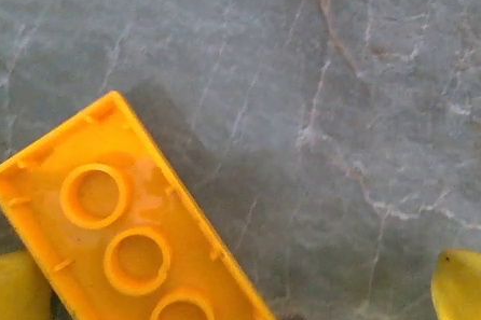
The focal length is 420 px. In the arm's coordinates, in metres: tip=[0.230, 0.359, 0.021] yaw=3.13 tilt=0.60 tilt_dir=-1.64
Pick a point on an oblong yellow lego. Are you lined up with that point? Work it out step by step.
Oblong yellow lego: pixel (137, 262)
Where the gripper would land, going straight down: (245, 270)
Error right in the picture ≈ -0.022 m
Error up in the picture ≈ 0.003 m
Picture right, in the arm's axes = (cos(yaw), sin(yaw)) = (cos(3.13), sin(3.13)) = (-1.000, 0.012)
Picture up, in the arm's axes = (-sin(yaw), cos(yaw)) = (-0.012, -1.000)
Move = error right * picture right + error up * picture up = -0.022 * (-1.000, 0.012) + 0.003 * (-0.012, -1.000) = (0.022, -0.003) m
New position = tip + move = (0.230, 0.359) + (0.022, -0.003) = (0.252, 0.356) m
Length of the move = sqrt(0.022^2 + (-0.003)^2) = 0.022 m
Lined up (within 0.02 m)? 0.022 >= 0.02, so no
